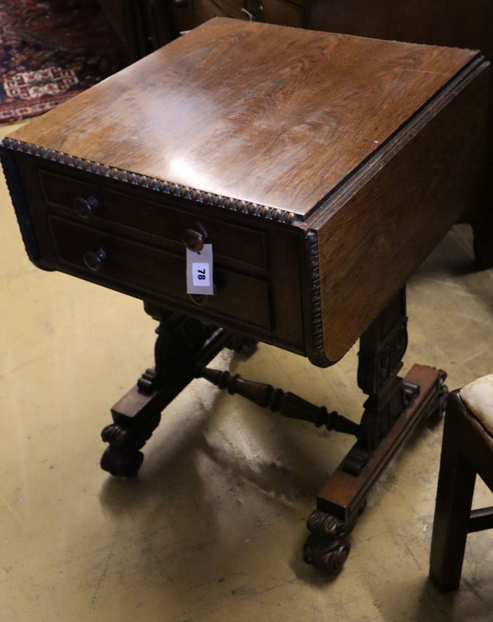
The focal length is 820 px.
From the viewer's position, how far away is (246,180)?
1.28 m

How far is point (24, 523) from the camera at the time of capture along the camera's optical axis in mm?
1869

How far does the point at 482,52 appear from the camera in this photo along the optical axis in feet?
7.04

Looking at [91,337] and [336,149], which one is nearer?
[336,149]

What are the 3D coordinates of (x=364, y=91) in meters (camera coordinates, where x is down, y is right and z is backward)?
(-0.39, 0.21, -1.47)

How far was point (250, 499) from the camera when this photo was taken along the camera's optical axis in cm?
187

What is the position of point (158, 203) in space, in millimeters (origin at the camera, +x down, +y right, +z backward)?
(-176, -144, -1342)

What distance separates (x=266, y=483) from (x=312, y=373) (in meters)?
0.38

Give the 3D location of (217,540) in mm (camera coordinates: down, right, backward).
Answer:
(498, -64, -1785)

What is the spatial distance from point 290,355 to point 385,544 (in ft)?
2.15

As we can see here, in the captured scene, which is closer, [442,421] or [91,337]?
[442,421]

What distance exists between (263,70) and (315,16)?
0.42 m

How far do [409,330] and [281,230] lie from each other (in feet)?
3.74

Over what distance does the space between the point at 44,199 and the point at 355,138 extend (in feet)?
1.88

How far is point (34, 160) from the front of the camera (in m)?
1.45

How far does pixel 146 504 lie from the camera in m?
1.88

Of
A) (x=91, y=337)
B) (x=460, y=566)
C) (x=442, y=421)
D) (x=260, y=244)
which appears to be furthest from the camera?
(x=91, y=337)

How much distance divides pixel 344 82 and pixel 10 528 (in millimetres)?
1209

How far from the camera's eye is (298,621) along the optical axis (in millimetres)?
1607

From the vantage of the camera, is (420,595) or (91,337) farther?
(91,337)

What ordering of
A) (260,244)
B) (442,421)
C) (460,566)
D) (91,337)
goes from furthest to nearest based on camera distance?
(91,337) > (442,421) > (460,566) > (260,244)

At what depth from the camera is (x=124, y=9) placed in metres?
2.91

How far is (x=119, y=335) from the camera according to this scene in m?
2.38
